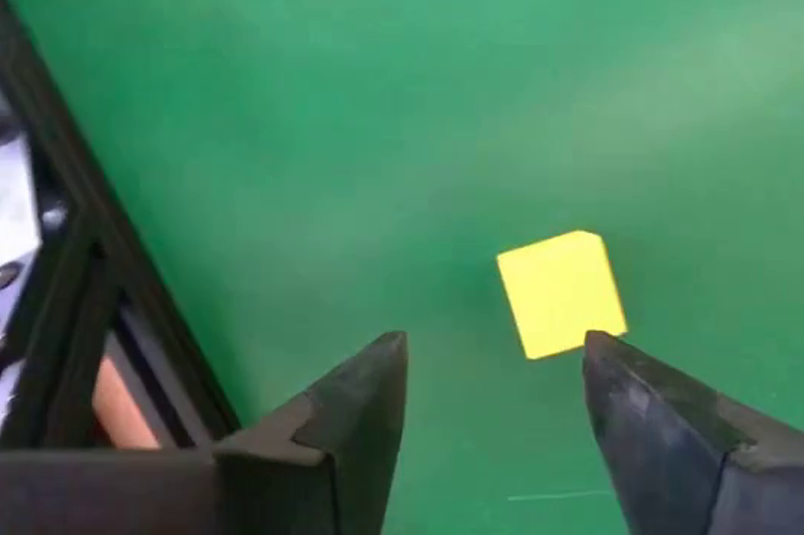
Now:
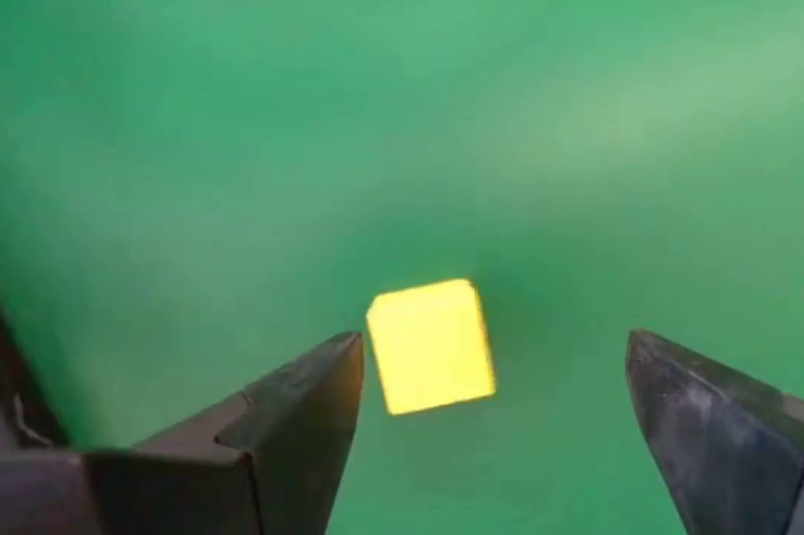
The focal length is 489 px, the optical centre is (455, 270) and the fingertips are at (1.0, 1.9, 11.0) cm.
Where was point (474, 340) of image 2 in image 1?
[605, 284]
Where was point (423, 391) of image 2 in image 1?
[557, 335]
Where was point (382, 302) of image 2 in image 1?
[506, 259]
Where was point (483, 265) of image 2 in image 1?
[592, 220]
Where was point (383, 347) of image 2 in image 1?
[517, 298]
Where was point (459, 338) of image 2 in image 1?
[589, 282]
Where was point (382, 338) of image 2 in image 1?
[515, 290]
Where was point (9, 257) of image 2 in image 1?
[176, 260]
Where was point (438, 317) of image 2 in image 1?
[566, 266]
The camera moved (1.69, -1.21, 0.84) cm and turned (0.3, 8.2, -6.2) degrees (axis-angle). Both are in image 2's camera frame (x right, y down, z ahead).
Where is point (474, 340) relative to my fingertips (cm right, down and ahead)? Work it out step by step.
In image 1: (605, 284)
Lens distortion: small
Without the rotation = (605, 284) rotated by (-0.3, -8.2, 6.2) degrees = (529, 298)
Shift in x = 529 - 474 = 55 px
Pixels from centre = 529 - 455 = 74 px
Depth = (focal length * move right - pixels from centre * move ahead) / shift = (489 * 1.69 - 74 * 0.84) / 55 = (826.41 - 62.16) / 55 = 764.25 / 55 = 13.9 cm
Right of the camera = (x - centre x) * depth / focal length = (474 - 455) * 13.9 / 489 = 0.5 cm
Down from the camera = (y - centre y) * depth / focal length = (340 - 270) * 13.9 / 489 = 2.0 cm
From the fingertips = (right, down, depth) - fingertips = (0.5, 2.0, 13.9) - (1.0, 1.9, 11.0) = (-0.5, 0.1, 2.9) cm
Would closing now pinch that exact spot? no
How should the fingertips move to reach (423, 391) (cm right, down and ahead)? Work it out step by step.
In image 1: (557, 335)
Lens distortion: small
Without the rotation = (557, 335) rotated by (-0.3, -8.2, 6.2) degrees = (478, 343)
Shift in x = 478 - 423 = 55 px
Pixels from centre = 478 - 455 = 23 px
Depth = (focal length * move right - pixels from centre * move ahead) / shift = (489 * 1.69 - 23 * 0.84) / 55 = (826.41 - 19.32) / 55 = 807.09 / 55 = 14.7 cm
Right of the camera = (x - centre x) * depth / focal length = (423 - 455) * 14.7 / 489 = -1.0 cm
Down from the camera = (y - centre y) * depth / focal length = (391 - 270) * 14.7 / 489 = 3.6 cm
From the fingertips = (right, down, depth) - fingertips = (-1.0, 3.6, 14.7) - (1.0, 1.9, 11.0) = (-2.0, 1.7, 3.7) cm
Would closing now pinch that exact spot? no
